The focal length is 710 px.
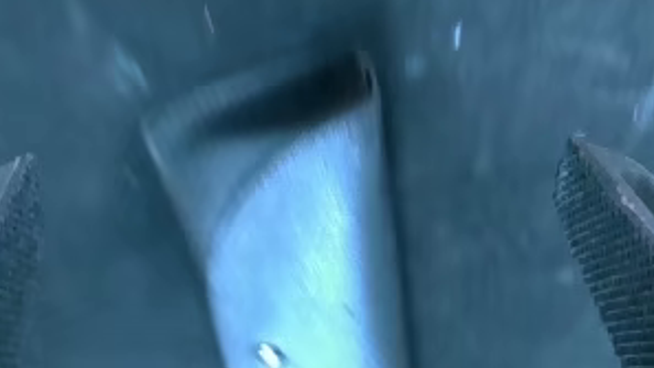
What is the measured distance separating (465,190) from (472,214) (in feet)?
0.038

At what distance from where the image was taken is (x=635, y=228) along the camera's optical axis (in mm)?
103

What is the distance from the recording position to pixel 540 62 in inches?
9.76

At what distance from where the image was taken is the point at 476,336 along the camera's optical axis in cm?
30.3

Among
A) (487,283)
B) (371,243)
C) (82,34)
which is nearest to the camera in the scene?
(82,34)

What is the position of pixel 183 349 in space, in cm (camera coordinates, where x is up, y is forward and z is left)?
(-6.2, 26.3, 5.4)

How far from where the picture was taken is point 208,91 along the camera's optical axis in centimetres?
21.7

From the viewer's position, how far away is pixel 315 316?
226 millimetres

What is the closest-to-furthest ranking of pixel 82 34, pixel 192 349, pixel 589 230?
pixel 589 230
pixel 82 34
pixel 192 349

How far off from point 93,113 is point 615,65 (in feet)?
0.579

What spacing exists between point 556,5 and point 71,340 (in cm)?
20.0

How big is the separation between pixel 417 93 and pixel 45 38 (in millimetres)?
118

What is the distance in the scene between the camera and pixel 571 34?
246 millimetres

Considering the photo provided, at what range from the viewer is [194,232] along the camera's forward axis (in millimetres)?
220

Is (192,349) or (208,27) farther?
(192,349)

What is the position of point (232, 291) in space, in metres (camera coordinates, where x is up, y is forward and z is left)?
(-0.034, 0.219, 0.030)

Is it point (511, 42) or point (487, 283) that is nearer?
point (511, 42)

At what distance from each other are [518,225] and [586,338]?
0.078 m

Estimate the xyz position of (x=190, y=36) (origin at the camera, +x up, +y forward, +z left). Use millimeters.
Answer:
(44, 208, 41)

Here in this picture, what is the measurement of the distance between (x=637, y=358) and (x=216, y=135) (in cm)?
14.0

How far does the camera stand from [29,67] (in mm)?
198

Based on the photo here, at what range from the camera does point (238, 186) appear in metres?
0.207

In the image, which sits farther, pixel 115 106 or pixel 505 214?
pixel 505 214
